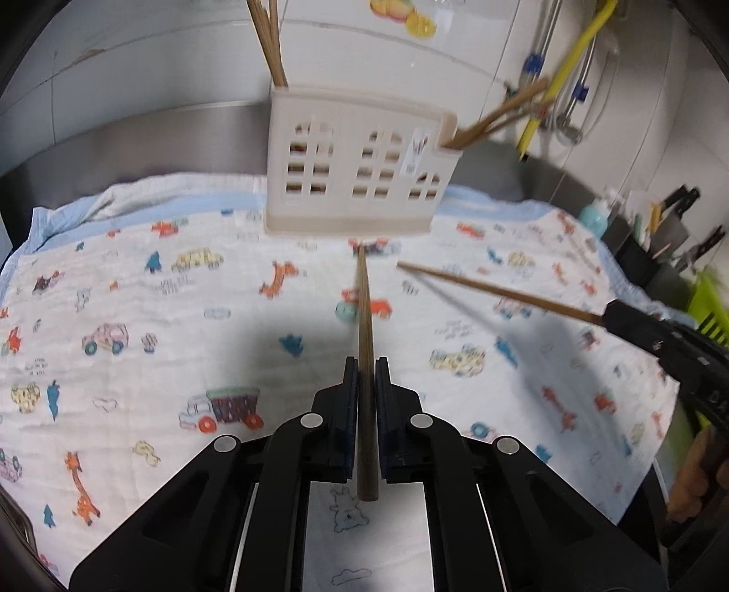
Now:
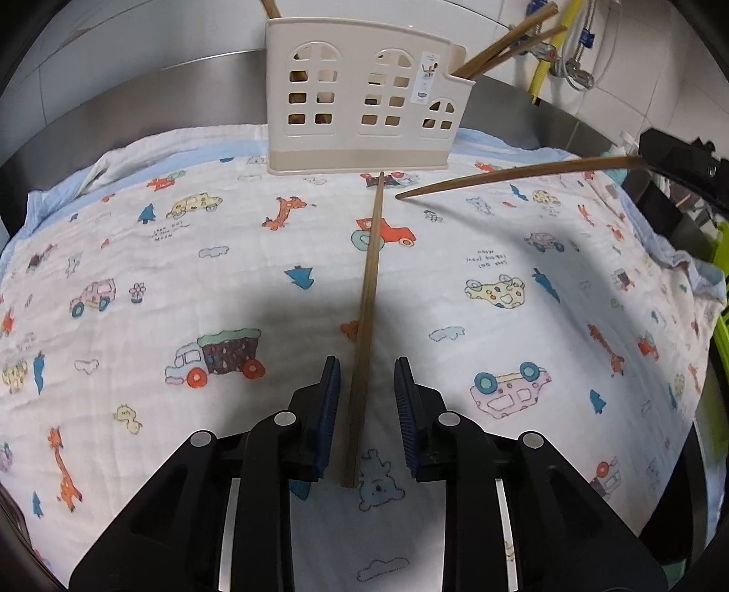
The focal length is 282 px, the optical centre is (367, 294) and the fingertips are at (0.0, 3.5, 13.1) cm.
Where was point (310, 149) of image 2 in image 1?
[304, 215]
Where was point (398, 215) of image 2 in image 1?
[379, 286]
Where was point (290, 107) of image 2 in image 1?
[288, 176]
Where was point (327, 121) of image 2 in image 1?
[322, 191]
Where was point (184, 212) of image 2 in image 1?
[188, 267]
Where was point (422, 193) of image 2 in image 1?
[402, 265]
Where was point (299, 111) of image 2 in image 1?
[296, 180]
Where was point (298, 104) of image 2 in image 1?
[296, 173]
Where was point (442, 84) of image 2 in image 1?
[430, 159]
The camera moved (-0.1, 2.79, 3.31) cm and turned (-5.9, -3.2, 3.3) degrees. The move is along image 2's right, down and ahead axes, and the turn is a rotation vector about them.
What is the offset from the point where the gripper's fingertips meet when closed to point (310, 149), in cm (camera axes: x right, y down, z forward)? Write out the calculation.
In image 1: (304, 215)
Lens distortion: too large to triangulate
Estimated depth ≈ 21.7 cm
Right of the camera ≈ -4.9 cm
Down from the camera ≈ -12.6 cm
From the fingertips = (right, down, depth) − fingertips = (-4.9, -12.6, 21.7) − (0.0, 3.5, 13.1) = (-4.9, -16.1, 8.6) cm
Would closing now pinch that exact spot? no
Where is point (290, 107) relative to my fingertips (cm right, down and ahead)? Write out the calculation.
In image 1: (288, 176)
Lens distortion: too large to triangulate
Estimated depth ≈ 18.2 cm
Right of the camera ≈ -6.2 cm
Down from the camera ≈ -14.9 cm
From the fingertips = (right, down, depth) − fingertips = (-6.2, -14.9, 18.2) − (0.0, 3.5, 13.1) = (-6.2, -18.4, 5.1) cm
Would closing now pinch that exact spot? no
